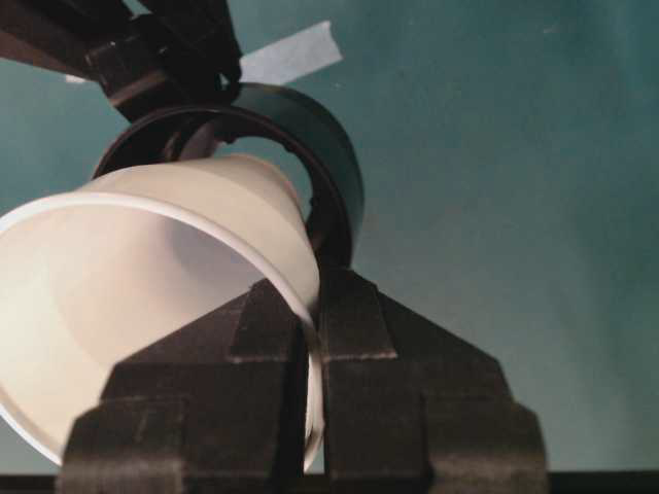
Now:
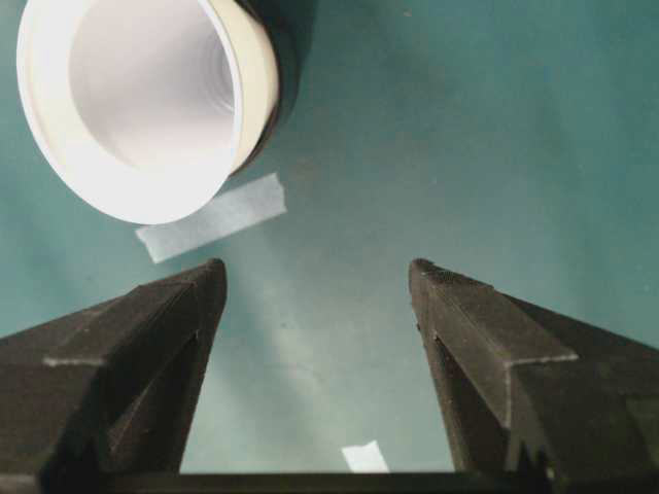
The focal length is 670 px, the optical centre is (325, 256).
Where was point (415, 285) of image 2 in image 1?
moved
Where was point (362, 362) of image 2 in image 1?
hidden
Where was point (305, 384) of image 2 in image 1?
hidden
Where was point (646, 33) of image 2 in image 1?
out of view
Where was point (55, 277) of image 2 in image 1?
hidden
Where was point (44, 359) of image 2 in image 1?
on the gripper
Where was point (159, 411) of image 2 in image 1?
on the gripper
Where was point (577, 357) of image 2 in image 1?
on the gripper
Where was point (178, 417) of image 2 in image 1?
on the gripper
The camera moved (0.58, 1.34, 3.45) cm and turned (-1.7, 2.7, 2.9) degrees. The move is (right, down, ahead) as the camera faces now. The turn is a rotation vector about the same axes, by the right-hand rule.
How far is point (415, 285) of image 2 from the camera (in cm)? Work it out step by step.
In image 1: it moved, so can't triangulate
Depth ~ 14.9 cm
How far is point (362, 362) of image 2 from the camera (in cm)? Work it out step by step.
In image 1: hidden, so can't triangulate
Depth ~ 31.8 cm
